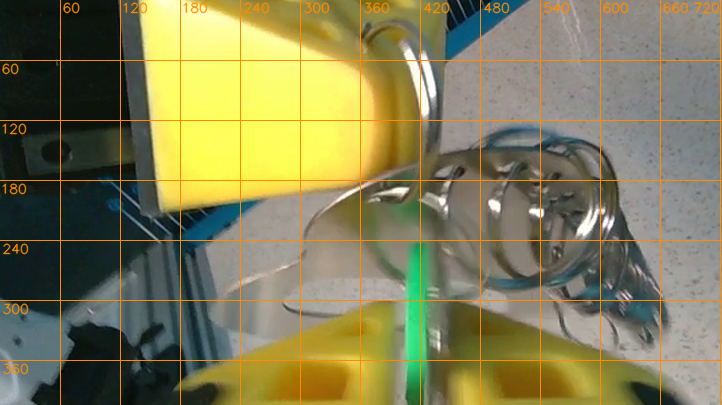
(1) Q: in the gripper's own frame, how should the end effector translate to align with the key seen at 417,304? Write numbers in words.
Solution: left: zero centimetres; up: two centimetres
